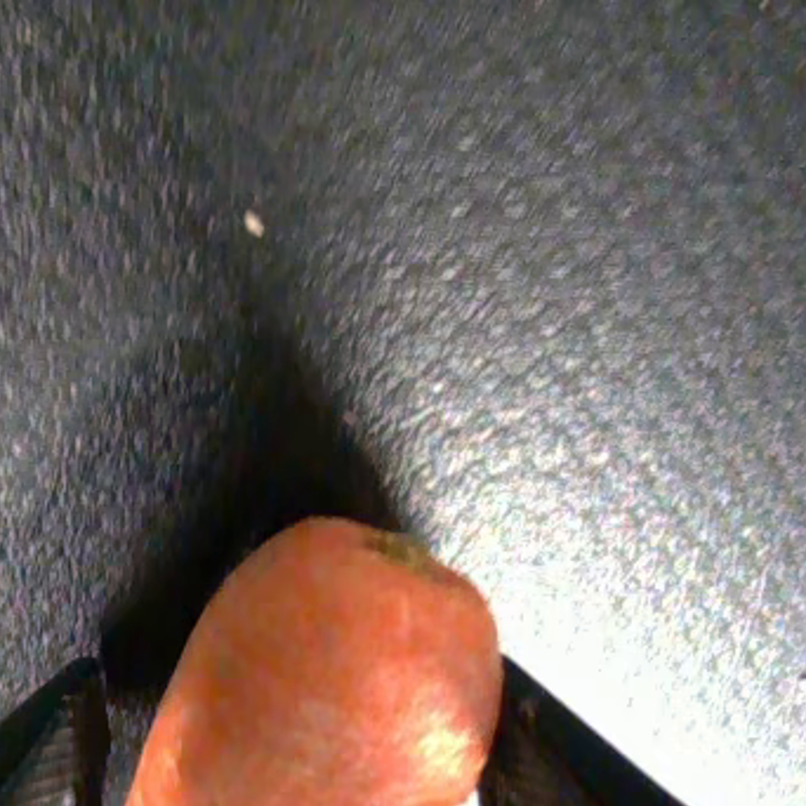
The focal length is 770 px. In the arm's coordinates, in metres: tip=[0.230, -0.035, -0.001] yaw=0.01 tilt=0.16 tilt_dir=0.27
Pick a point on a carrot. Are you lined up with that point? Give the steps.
Carrot: pixel (328, 710)
Where the gripper would land: (279, 649)
Gap right in the picture ≈ 0.001 m
Gap up in the picture ≈ 0.016 m, after correcting for the viewing angle (in raw pixels, the point is below the landing spot)
Picture right, in the arm's axes = (cos(yaw), sin(yaw)) = (cos(0.01), sin(0.01)) = (1.000, 0.010)
Picture up, in the arm's axes = (-sin(yaw), cos(yaw)) = (-0.010, 1.000)
Move = gap right × picture right + gap up × picture up = 0.001 × (1.000, 0.010) + 0.016 × (-0.010, 1.000) = (0.001, 0.016) m
New position = tip + move = (0.230, -0.035) + (0.001, 0.016) = (0.231, -0.019) m
Length of the move = √(0.001² + 0.016²) = 0.016 m
Lined up (within 0.02 m)? 0.016 < 0.02, so yes
